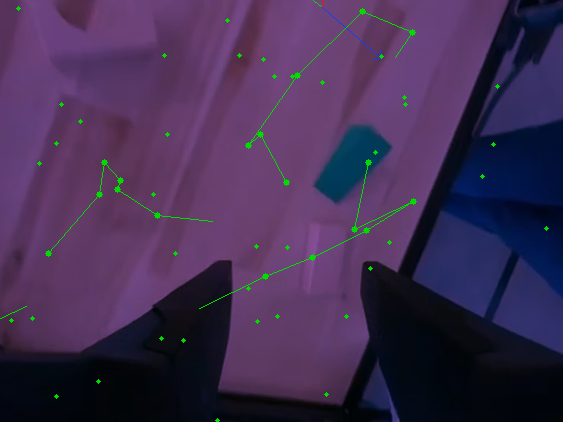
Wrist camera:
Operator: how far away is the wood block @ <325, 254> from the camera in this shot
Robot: It's about 34.6cm away.
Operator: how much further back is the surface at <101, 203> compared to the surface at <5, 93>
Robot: Estimated 3.6cm.
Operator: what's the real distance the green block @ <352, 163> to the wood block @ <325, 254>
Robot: Around 8.6cm.
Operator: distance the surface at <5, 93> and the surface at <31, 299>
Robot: Close to 13.5cm.
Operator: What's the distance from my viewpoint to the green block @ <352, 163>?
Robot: Roughly 31.9cm from the viewpoint.
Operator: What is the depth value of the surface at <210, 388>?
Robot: It's 8.0cm away.
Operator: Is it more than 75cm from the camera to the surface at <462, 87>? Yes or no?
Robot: no
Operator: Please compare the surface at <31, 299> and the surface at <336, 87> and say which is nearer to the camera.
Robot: Looks like the surface at <31, 299>.
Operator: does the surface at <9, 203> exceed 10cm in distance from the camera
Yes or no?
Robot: yes
